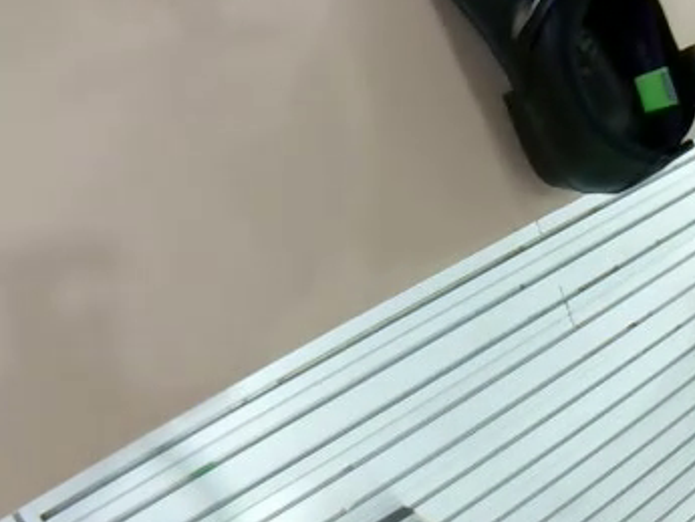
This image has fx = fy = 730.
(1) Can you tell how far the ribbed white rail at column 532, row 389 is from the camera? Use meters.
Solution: 0.629
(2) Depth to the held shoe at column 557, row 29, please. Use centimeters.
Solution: 37.0
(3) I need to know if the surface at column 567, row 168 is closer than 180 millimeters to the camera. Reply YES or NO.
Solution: NO
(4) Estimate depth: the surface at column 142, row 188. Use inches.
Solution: 14.9
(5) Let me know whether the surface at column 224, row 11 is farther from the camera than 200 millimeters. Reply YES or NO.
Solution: YES
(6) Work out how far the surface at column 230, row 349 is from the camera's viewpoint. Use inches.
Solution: 15.6
